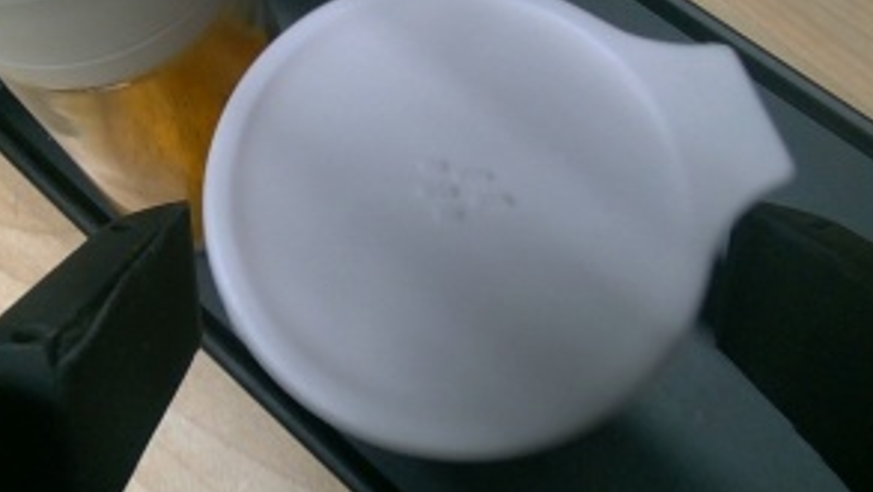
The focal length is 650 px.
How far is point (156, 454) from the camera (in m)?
0.197
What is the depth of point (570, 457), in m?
0.187
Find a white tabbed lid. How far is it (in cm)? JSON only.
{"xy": [460, 263], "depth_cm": 7.4}
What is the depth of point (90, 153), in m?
0.138
